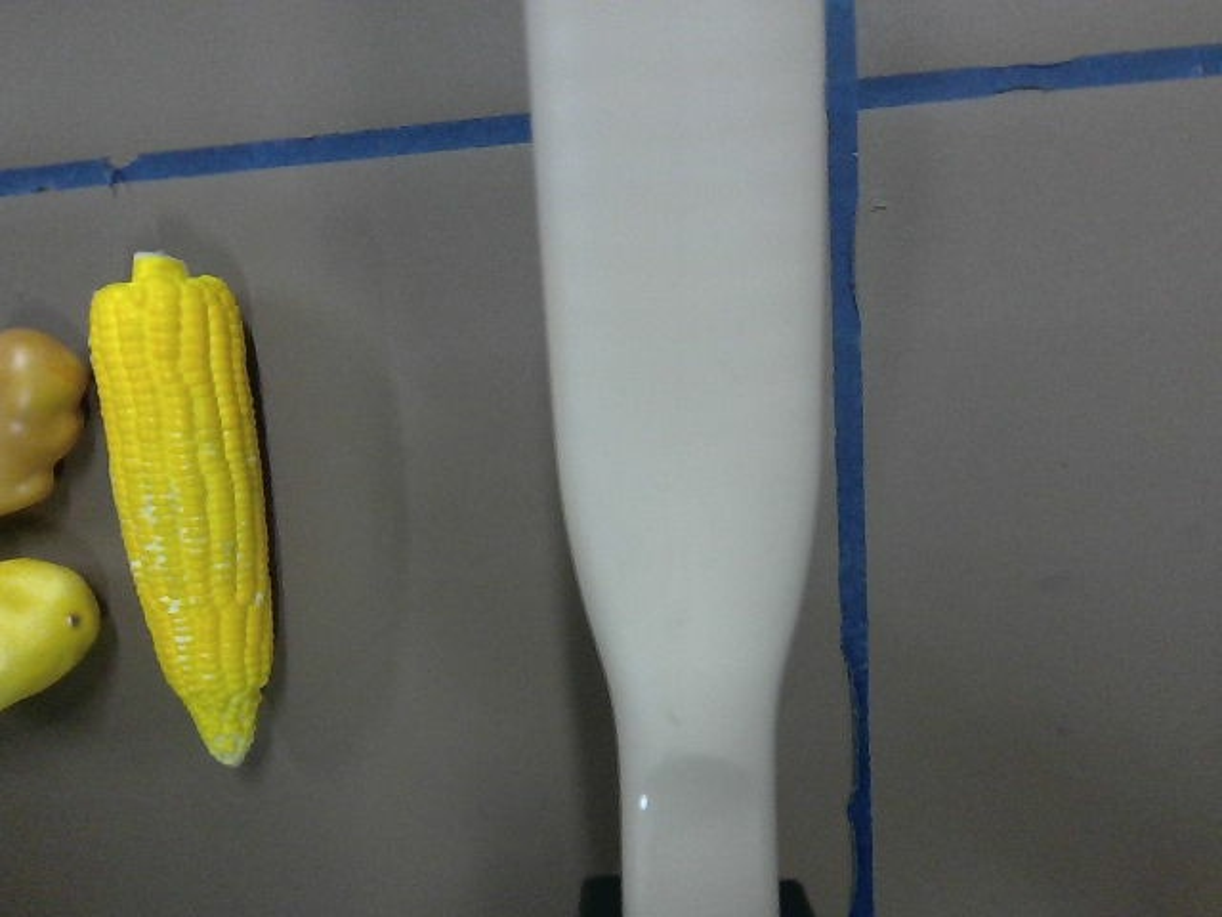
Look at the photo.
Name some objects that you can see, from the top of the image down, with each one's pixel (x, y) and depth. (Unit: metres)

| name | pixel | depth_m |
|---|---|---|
| yellow corn cob | [167, 344] | 0.294 |
| yellow lemon | [48, 614] | 0.331 |

